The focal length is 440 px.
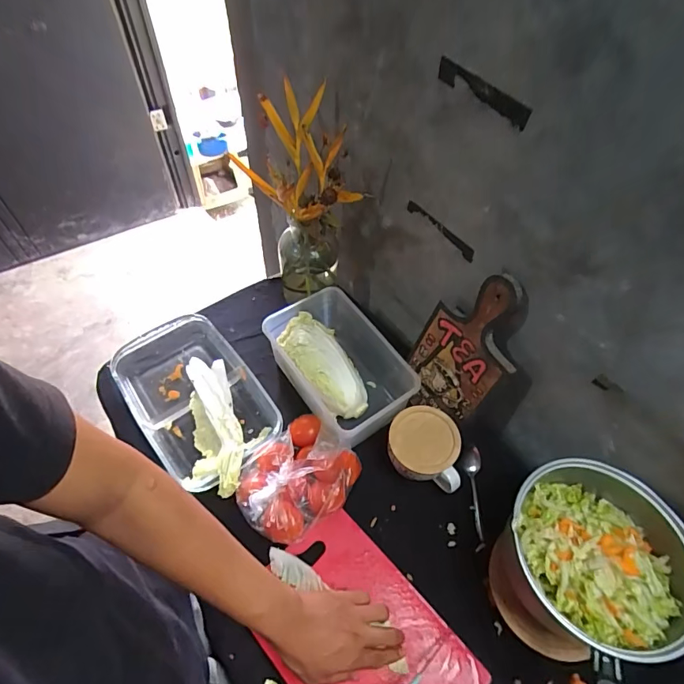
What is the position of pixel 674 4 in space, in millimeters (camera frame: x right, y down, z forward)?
(233, -237, 308)

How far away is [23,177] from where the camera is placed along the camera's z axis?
1.58 metres

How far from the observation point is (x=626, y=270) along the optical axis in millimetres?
420

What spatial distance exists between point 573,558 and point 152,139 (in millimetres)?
1875

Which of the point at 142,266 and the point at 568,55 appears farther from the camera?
the point at 142,266

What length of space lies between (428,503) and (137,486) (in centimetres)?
42.6

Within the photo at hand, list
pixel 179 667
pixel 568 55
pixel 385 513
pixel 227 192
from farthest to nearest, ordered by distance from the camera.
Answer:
1. pixel 227 192
2. pixel 385 513
3. pixel 179 667
4. pixel 568 55

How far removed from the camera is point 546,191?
445mm

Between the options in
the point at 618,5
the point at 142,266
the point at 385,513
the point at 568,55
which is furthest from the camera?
the point at 142,266

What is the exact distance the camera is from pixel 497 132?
18.66 inches

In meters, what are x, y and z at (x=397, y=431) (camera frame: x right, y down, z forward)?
(0.080, 0.129, 0.633)

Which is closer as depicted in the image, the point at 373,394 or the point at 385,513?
the point at 385,513

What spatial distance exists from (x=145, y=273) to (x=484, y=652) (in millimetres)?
1777

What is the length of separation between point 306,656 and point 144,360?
1.655 ft

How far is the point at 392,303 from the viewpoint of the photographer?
834mm

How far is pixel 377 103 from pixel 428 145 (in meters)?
0.10

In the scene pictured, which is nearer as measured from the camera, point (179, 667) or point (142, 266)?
point (179, 667)

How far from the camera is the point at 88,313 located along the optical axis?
5.498ft

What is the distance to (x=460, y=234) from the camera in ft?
1.90

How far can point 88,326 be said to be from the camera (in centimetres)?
165.4

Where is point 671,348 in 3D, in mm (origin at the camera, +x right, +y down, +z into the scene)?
(313, 6, 417)

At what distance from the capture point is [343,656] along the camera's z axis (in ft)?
1.55

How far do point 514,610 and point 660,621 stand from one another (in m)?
0.15
